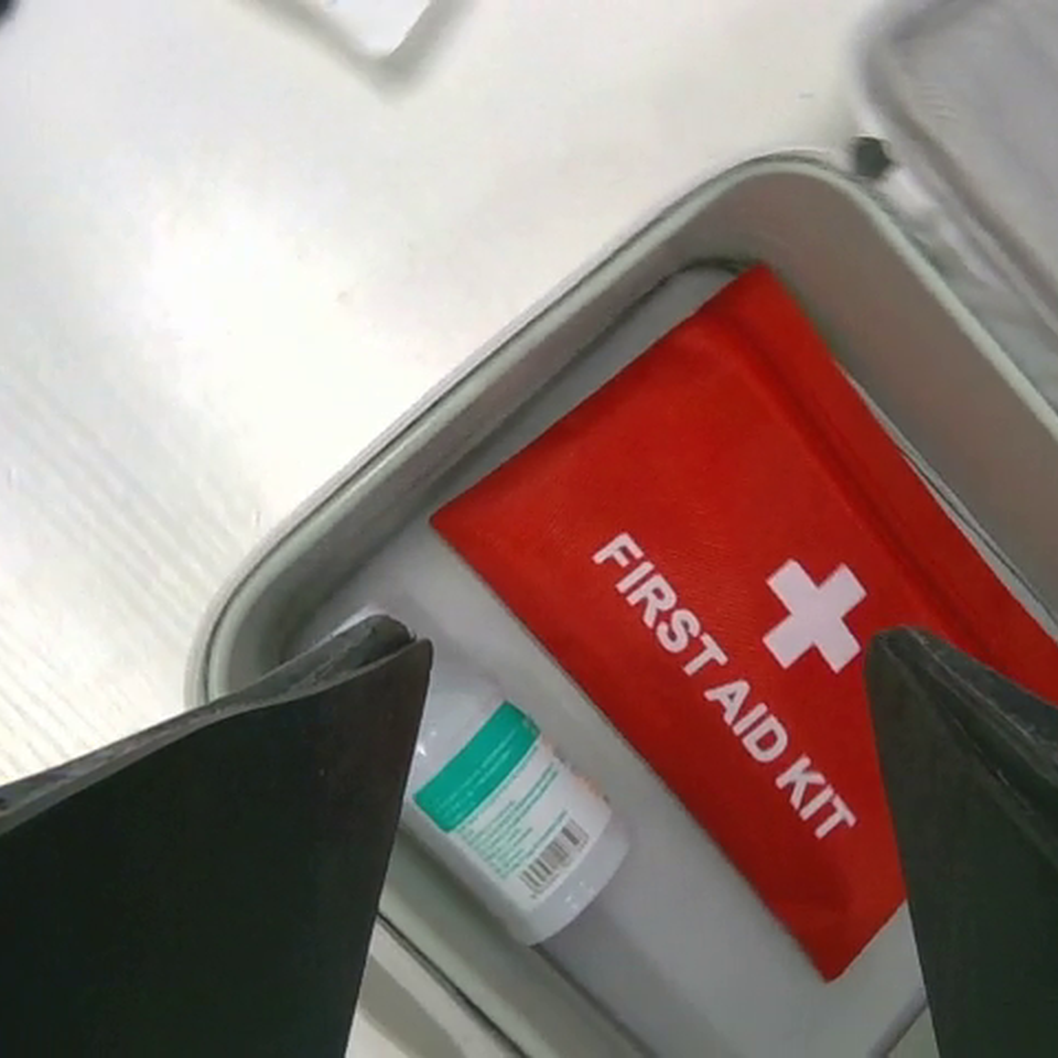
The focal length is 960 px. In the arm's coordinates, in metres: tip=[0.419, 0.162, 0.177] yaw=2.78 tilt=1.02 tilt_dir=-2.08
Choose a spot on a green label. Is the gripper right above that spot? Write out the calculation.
Green label: at (516, 805)
Where the gripper would land: (542, 645)
Error right in the picture ≈ -0.008 m
Error up in the picture ≈ -0.043 m
Picture right, in the arm's axes = (cos(yaw), sin(yaw)) = (cos(2.78), sin(2.78)) = (-0.935, 0.354)
Picture up, in the arm's axes = (-sin(yaw), cos(yaw)) = (-0.354, -0.935)
Move = error right * picture right + error up * picture up = -0.008 * (-0.935, 0.354) + (-0.043) * (-0.354, -0.935) = (0.023, 0.037) m
New position = tip + move = (0.419, 0.162) + (0.023, 0.037) = (0.442, 0.199) m
Length of the move = sqrt(0.023^2 + 0.037^2) = 0.044 m
Lined up (within 0.02 m)? 0.044 >= 0.02, so no
